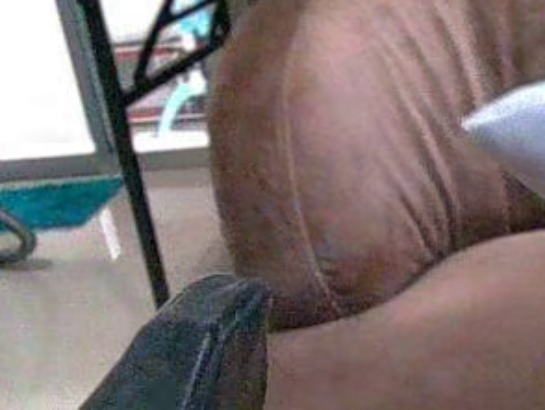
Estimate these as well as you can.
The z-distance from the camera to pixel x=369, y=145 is 69.1 centimeters.
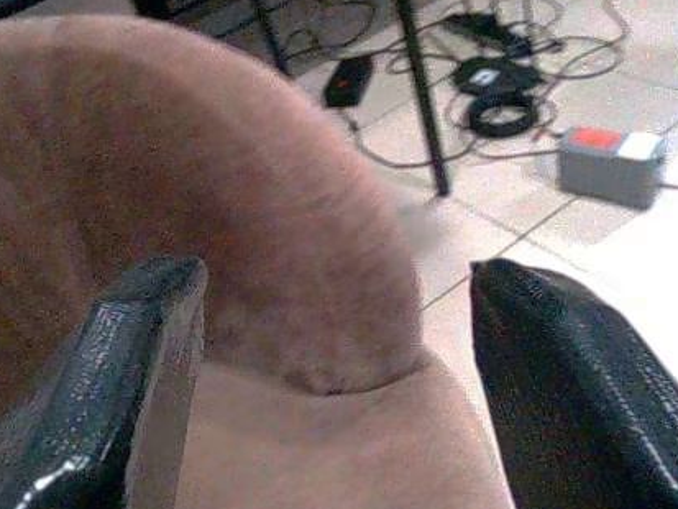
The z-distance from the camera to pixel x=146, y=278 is 8.3 centimeters.
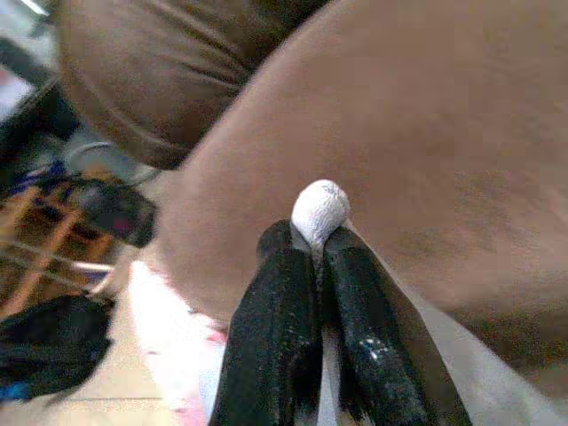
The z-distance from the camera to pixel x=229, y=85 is 57.9 centimeters.
